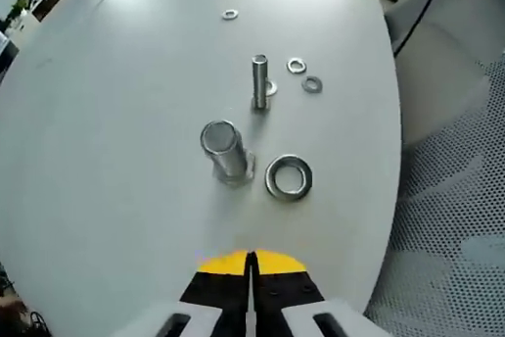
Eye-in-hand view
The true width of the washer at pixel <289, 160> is 3.5 centimeters.
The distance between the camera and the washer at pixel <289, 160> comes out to 15.8 centimeters.
